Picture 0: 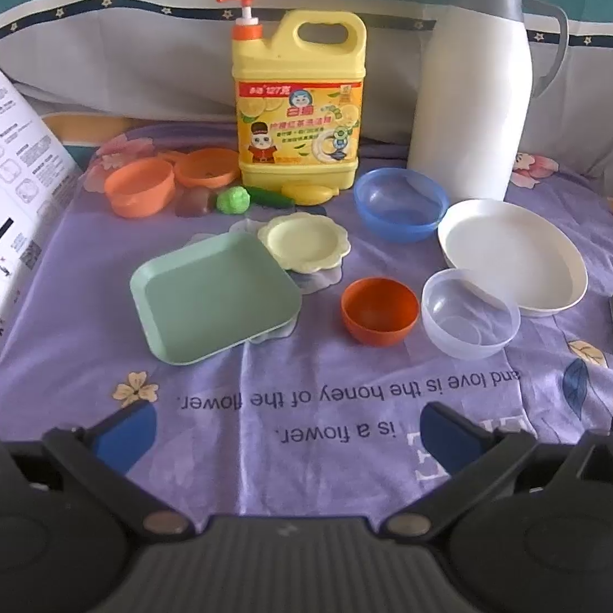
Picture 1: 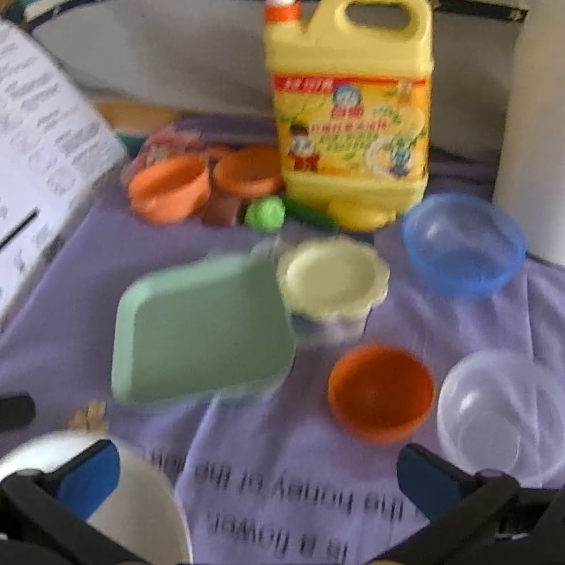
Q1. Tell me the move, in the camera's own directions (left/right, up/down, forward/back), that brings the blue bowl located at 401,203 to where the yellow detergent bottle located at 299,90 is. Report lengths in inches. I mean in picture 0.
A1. left by 5.0, up by 4.5 and back by 2.7

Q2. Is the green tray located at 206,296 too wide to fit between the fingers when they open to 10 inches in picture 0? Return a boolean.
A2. False

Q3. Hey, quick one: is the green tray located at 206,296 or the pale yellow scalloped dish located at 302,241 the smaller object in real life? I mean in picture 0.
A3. pale yellow scalloped dish

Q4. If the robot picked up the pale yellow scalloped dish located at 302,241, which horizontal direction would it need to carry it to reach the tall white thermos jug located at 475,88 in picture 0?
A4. right

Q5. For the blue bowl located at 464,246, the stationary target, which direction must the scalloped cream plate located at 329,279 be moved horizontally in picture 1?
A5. right

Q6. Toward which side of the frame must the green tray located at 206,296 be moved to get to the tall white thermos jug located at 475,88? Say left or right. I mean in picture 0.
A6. right

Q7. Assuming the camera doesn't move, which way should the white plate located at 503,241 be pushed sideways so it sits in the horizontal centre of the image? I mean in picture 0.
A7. left

